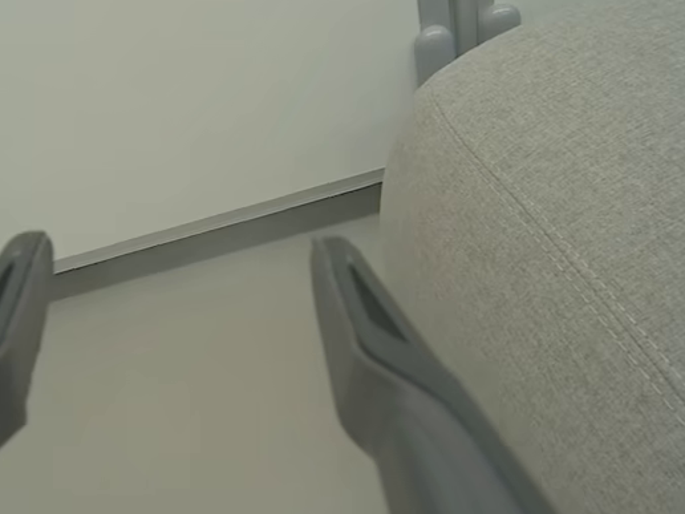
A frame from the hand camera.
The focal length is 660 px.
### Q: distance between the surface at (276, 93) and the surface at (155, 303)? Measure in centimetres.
29.3 centimetres.

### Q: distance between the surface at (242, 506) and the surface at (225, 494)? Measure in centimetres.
2.0 centimetres.

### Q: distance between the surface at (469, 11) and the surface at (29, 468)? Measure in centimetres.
64.4 centimetres.

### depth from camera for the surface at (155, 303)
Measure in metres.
0.779 metres.

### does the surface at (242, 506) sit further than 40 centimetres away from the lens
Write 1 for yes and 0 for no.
1

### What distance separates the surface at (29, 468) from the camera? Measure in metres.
0.629 metres.

